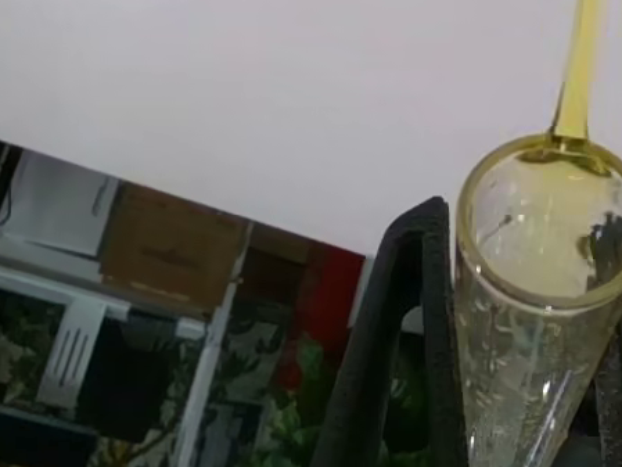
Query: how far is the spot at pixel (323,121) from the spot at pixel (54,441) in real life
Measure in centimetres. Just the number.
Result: 269.2
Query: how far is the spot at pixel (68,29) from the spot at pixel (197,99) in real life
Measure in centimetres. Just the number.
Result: 5.1
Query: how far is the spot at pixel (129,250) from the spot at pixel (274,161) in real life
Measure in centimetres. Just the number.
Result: 211.4
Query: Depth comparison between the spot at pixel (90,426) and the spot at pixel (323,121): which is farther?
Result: spot at pixel (90,426)
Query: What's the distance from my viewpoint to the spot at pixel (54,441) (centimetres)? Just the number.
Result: 282.8
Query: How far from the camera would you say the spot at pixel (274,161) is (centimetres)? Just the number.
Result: 39.6
